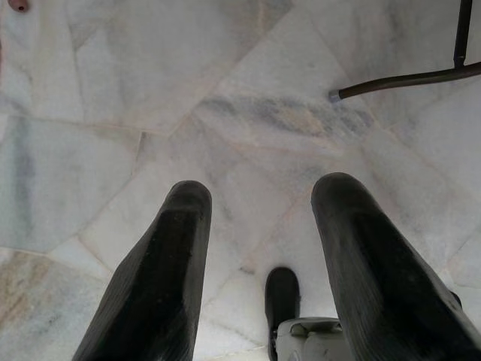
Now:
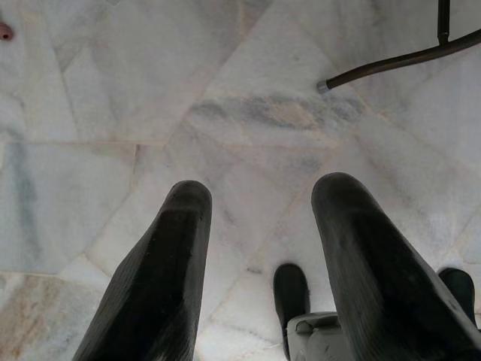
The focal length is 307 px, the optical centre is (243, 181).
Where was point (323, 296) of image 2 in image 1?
[313, 303]
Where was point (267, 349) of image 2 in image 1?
[252, 350]
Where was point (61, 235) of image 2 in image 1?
[55, 214]
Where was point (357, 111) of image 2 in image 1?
[365, 124]
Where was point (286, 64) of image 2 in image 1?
[301, 69]
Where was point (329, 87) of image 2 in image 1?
[341, 97]
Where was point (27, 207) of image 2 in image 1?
[24, 182]
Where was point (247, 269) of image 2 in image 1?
[240, 269]
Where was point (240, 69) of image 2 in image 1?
[255, 69]
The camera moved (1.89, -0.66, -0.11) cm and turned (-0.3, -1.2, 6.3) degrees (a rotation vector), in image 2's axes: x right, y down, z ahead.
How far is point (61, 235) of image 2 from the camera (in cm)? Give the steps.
Match in image 1: (55, 214)
Lens distortion: small
Without the rotation = (55, 214) rotated by (0.3, 1.2, -6.3) degrees = (68, 232)
Disparity in x = 68 - 61 = 7 px, too small to triangulate
Depth by eye ≈ 70.7 cm
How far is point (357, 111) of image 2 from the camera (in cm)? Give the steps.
Match in image 1: (365, 124)
Lens distortion: small
Without the rotation = (365, 124) rotated by (0.3, 1.2, -6.3) degrees = (365, 108)
Disparity in x = 365 - 357 = 8 px, too small to triangulate
Depth by eye ≈ 67.5 cm
